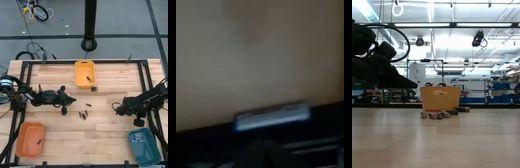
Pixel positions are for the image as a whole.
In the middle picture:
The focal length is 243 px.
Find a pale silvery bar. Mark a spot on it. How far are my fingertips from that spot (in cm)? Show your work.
Where the fingertips would meet: pixel (262, 149), depth ~ 10.9 cm
Pale silvery bar: pixel (271, 117), depth ~ 13.2 cm
Forward = object depth - fingertip depth = 13.2 - 10.9 = 2.3 cm
Right of the fingertips ~ 0.7 cm
Down from the fingertips ~ -1.4 cm
Straight-line distance = sqrt(forward**2 + right**2 + down**2) = sqrt(2.3**2 + 0.7**2 + (-1.4)**2) = 2.8 cm
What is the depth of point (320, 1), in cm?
8.0
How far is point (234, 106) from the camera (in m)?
0.13
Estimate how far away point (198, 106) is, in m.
0.13
